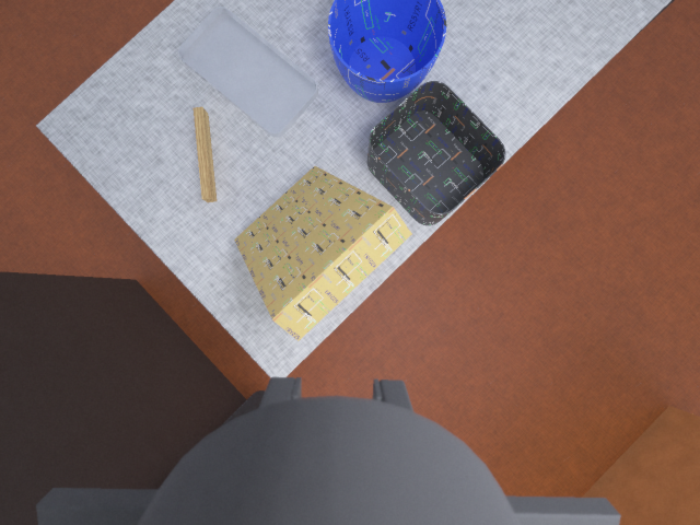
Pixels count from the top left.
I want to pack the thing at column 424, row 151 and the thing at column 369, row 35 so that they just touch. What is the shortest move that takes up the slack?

~1 cm

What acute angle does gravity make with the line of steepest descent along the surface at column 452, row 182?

~90 degrees

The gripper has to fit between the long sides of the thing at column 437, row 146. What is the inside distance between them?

~14 cm

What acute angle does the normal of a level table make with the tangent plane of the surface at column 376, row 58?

~90 degrees

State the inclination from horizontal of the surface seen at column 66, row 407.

~90 degrees

